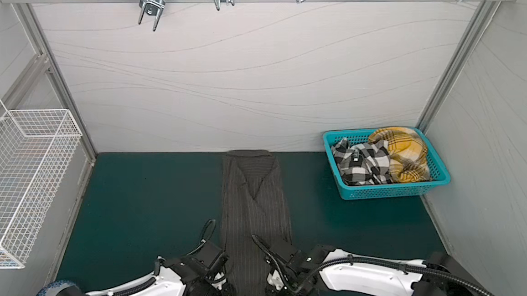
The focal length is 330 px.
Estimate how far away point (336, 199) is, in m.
1.12
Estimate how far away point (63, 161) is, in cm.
75.3
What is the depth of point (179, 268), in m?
0.64
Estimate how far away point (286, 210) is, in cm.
106.0
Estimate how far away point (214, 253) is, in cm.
71.1
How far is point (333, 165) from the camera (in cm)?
107.7
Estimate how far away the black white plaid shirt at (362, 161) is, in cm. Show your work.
Opposite edges: (334, 161), (390, 161)
Real size ≈ 18.3 cm
Size in pixels = 390 - 334 = 56 px
Depth = focal length × real size / size in pixels = 330 × 18.3 / 56 = 107.8 cm
